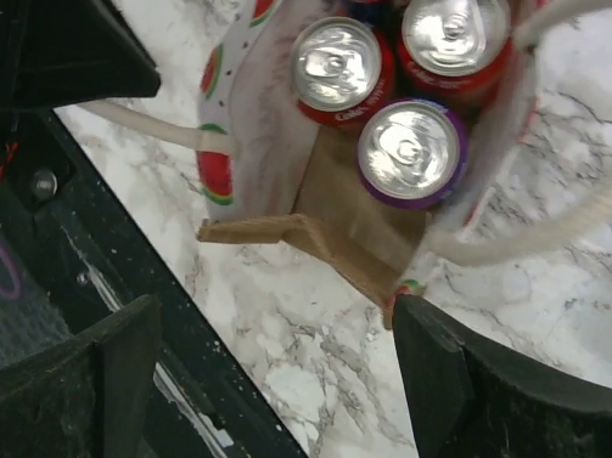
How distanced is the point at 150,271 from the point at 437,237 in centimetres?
29.5

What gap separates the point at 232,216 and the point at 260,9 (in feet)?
0.390

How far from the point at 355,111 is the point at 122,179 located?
0.873 ft

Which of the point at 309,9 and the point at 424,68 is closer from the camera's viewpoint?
the point at 424,68

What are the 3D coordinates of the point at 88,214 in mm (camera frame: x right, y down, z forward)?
(-212, -14, 462)

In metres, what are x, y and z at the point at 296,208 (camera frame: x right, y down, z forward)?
(-0.008, -0.017, 0.402)

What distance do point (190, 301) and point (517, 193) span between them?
11.44 inches

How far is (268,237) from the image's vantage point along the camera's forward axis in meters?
0.269

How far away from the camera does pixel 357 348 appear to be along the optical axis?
1.299ft

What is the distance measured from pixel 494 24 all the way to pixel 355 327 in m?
0.243

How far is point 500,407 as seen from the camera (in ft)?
0.246

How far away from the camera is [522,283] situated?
14.22 inches

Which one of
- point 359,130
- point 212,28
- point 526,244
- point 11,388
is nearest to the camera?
point 11,388

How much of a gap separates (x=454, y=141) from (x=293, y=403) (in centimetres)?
26.5

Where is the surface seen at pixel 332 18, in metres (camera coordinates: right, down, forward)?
(0.015, -0.119, 0.275)

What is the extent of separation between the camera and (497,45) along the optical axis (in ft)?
0.839

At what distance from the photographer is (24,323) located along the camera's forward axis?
48.6cm

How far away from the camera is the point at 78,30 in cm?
20.3

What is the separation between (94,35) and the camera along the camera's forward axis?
0.686 ft

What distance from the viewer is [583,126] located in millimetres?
348

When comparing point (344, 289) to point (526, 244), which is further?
point (344, 289)

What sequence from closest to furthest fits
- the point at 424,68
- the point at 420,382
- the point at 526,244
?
the point at 420,382, the point at 526,244, the point at 424,68

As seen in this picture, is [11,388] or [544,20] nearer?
[11,388]
